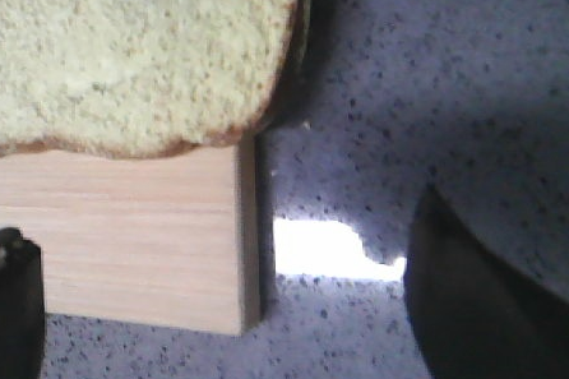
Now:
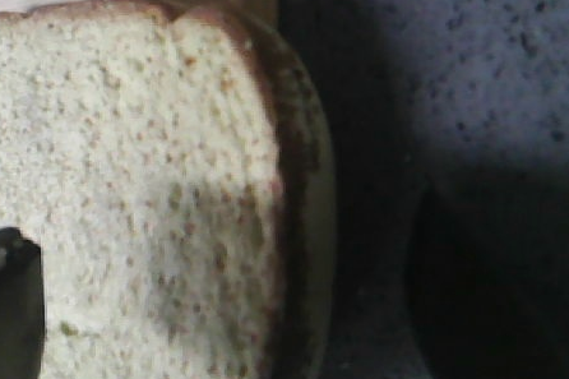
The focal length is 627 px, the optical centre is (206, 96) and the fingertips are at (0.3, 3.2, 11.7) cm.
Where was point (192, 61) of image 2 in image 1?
out of view
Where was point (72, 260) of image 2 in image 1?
[106, 32]
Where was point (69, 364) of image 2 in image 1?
[109, 105]
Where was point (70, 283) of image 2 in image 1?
[107, 48]
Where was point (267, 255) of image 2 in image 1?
out of view
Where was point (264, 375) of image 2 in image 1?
[286, 43]
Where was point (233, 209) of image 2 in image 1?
out of view
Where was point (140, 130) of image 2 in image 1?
out of view
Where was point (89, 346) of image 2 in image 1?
[131, 84]
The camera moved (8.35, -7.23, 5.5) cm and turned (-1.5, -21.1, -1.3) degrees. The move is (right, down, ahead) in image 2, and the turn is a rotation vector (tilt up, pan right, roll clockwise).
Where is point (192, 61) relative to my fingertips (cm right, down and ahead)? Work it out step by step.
In image 1: out of view, so can't triangulate
Depth: about 13.6 cm
Right of the camera = (x - centre x) * depth / focal length = (192 - 206) * 13.6 / 627 = -0.3 cm
Down from the camera = (y - centre y) * depth / focal length = (61 - 96) * 13.6 / 627 = -0.8 cm
Offset = (right, down, depth) - fingertips = (-0.3, -0.8, 13.6) - (0.3, 3.2, 11.7) = (-0.6, -4.0, 1.9) cm
Between the fingers? no
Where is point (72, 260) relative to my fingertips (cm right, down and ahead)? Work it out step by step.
In image 1: (106, 32)
Lens distortion: small
Without the rotation = (106, 32) rotated by (1.5, 21.1, 1.3) degrees = (341, 15)
Shift in x = 341 - 72 = 269 px
Pixels from centre = 341 - 206 = 135 px
Depth = (focal length * move right - pixels from centre * move ahead) / shift = (627 * 8.35 - 135 * 5.5) / 269 = (5235.45 - 742.5) / 269 = 4492.95 / 269 = 16.7 cm
Right of the camera = (x - centre x) * depth / focal length = (72 - 206) * 16.7 / 627 = -3.6 cm
Down from the camera = (y - centre y) * depth / focal length = (260 - 96) * 16.7 / 627 = 4.4 cm
Offset = (right, down, depth) - fingertips = (-3.6, 4.4, 16.7) - (0.3, 3.2, 11.7) = (-3.9, 1.2, 5.0) cm
Between the fingers? no
